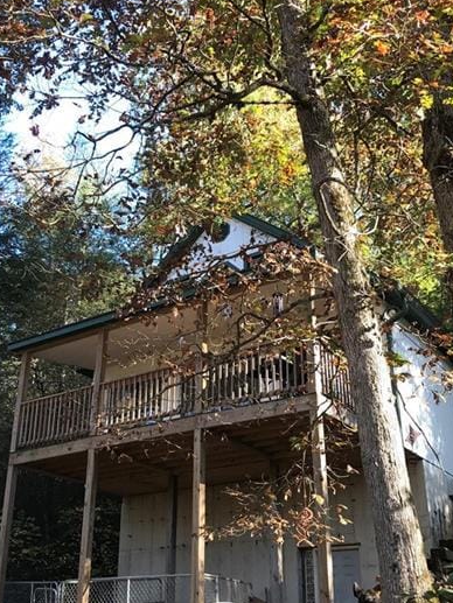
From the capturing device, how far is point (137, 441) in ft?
41.3

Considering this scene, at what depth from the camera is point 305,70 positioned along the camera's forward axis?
7.53 m

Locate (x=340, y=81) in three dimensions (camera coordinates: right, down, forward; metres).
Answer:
(1.41, -2.74, 8.97)

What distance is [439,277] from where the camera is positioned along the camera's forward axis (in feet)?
28.8

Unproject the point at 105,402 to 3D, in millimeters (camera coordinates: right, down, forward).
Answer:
(-2338, 1966, 13600)

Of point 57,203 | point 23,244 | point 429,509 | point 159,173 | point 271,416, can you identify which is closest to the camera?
point 57,203

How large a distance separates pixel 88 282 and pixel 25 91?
219 cm

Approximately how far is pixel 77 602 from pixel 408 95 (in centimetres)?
949

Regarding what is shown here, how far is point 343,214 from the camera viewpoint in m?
6.90

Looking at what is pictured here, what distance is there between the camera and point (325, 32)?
7.29 metres

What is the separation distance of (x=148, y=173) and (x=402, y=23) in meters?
3.25

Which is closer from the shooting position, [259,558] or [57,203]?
[57,203]

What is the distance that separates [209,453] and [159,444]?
105 cm

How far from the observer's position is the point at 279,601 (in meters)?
13.3

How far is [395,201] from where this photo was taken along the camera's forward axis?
9.75 m

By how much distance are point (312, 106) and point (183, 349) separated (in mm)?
2983

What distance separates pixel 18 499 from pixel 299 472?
1334 cm

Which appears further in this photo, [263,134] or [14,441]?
[14,441]

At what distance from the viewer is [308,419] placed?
37.1ft

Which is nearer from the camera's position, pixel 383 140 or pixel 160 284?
pixel 160 284

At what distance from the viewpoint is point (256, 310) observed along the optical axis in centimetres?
800

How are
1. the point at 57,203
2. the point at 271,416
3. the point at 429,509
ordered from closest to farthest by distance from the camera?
1. the point at 57,203
2. the point at 271,416
3. the point at 429,509

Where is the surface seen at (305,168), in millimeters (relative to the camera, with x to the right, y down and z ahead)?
(1889, -3200, 17293)
